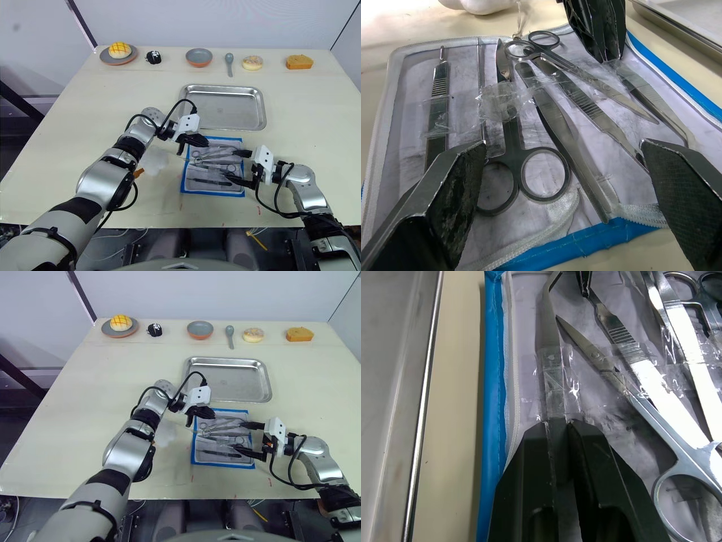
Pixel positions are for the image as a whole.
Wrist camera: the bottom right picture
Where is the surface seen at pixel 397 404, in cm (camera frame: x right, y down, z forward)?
(-7.2, -0.1, 12.6)

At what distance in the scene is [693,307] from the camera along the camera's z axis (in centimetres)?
13.3

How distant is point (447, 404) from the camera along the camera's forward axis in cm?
12.2

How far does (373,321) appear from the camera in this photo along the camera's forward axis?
0.156 m

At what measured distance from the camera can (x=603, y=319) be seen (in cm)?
13.2

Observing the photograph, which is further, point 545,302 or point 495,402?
point 545,302

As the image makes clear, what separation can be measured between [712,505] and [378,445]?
140 mm

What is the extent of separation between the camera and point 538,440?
0.079 meters

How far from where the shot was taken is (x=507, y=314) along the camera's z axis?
0.441ft

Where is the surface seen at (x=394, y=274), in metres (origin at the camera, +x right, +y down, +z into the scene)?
(-0.104, -0.093, 0.174)

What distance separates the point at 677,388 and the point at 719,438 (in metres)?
0.025

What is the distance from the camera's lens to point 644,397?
107 mm

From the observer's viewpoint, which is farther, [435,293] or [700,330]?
[435,293]

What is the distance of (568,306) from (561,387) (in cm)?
5.4

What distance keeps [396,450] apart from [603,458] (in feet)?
0.306

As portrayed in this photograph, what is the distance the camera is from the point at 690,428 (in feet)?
0.330

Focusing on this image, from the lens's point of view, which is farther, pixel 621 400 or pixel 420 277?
pixel 420 277
